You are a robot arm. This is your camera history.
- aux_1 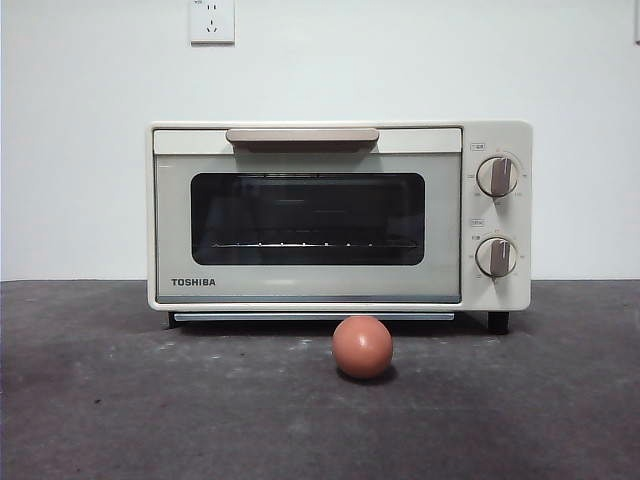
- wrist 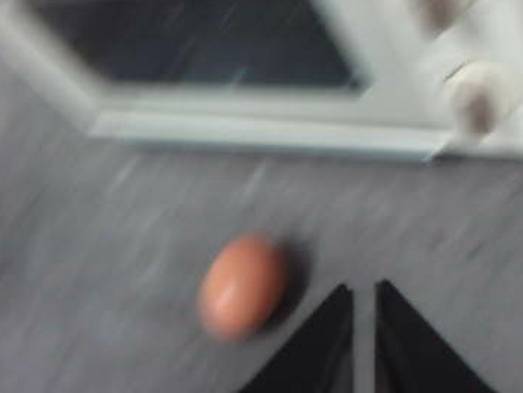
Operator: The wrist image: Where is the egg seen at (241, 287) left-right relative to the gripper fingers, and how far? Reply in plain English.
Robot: 6.5 centimeters to the left to line up with the egg seen at (241, 287).
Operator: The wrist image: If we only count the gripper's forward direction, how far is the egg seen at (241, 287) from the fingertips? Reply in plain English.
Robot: Close to 20.4 centimeters.
